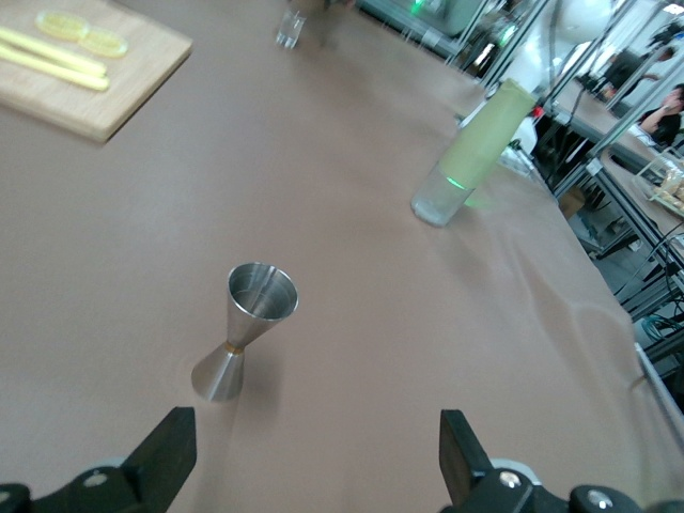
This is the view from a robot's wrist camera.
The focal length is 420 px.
So which is further, the surface at (473, 161) or the surface at (359, 370)? Tell me briefly. That's the surface at (473, 161).
So which is further, the surface at (95, 324) or the surface at (77, 20)? Tell me briefly. That's the surface at (77, 20).
So which is further, the surface at (460, 114) or the surface at (428, 184)? Tell me briefly. That's the surface at (460, 114).
depth of the surface at (320, 79)
Tell me briefly. Approximately 895 mm.
Distance of the surface at (359, 370) relative to the surface at (473, 161)? Tell me briefly. They're about 359 mm apart.
